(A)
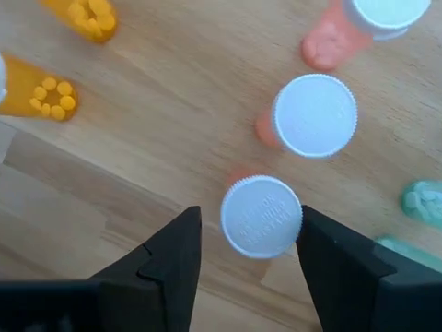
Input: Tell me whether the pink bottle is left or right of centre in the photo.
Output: right
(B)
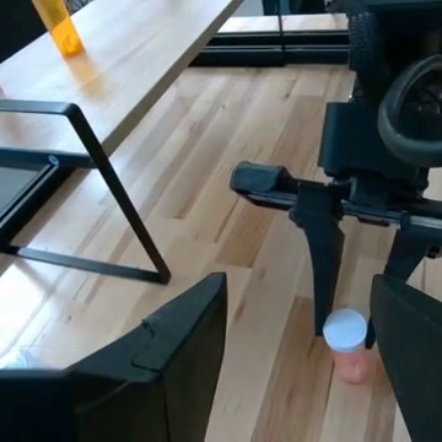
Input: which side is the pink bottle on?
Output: right
